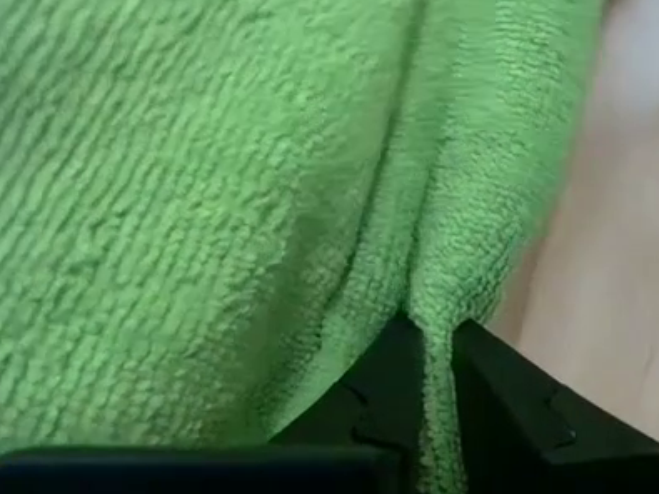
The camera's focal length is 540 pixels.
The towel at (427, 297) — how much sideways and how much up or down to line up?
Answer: Translate 0.4 cm to the left and 1.1 cm up.
